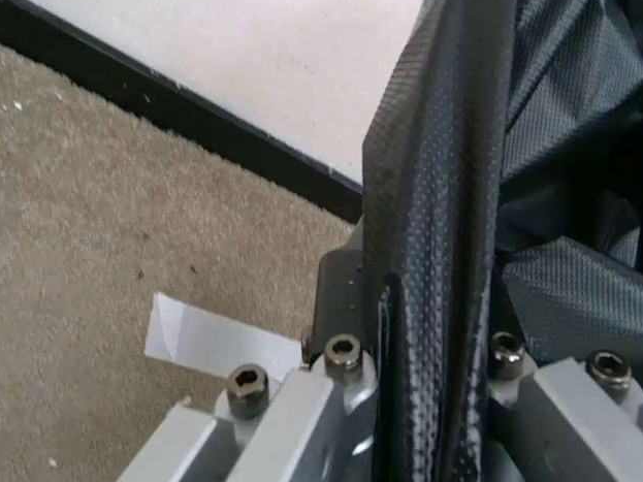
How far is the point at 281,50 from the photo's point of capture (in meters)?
0.531

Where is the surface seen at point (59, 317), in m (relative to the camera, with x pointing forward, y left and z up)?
(0.472, 0.234, -0.051)

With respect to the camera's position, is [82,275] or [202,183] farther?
[202,183]

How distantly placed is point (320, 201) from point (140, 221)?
9.08 inches

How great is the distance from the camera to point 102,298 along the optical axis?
1.629 ft

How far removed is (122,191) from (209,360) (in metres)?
0.164

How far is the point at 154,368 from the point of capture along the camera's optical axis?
0.498 metres

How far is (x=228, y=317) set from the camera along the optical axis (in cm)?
56.0

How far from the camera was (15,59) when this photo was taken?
538 mm

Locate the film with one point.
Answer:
[587,78]

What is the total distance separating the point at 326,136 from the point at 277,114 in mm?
63

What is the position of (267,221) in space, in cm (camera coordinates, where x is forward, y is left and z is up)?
(63.5, 6.5, 1.9)

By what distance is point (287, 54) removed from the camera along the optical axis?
534mm

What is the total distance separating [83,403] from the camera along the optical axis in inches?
17.98

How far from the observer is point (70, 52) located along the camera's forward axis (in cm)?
53.7

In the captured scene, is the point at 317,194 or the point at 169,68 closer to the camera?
the point at 169,68

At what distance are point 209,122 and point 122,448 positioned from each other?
0.911 ft
